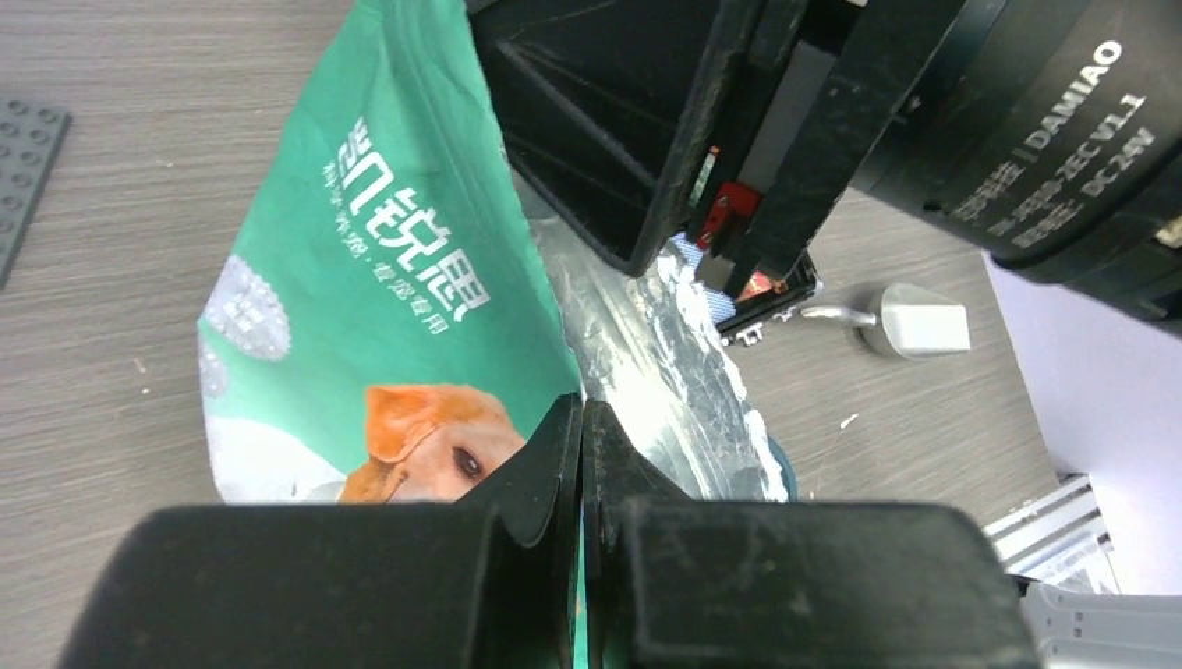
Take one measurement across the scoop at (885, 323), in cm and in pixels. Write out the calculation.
Physical size ≈ 6.6 cm
Edge pixels: (885, 290), (885, 353)
Apparent size = 353 − 290 = 63 px
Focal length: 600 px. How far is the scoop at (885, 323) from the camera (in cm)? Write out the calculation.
Depth = focal length × physical size ÷ apparent size = 600 × 6.6 ÷ 63 = 62.9 cm
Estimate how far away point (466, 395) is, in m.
0.181
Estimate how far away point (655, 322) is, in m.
0.143
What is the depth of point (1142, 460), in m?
0.663
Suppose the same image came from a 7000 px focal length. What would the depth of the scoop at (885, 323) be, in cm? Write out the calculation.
Depth = focal length × physical size ÷ apparent size = 7000 × 6.6 ÷ 63 = 733.3 cm
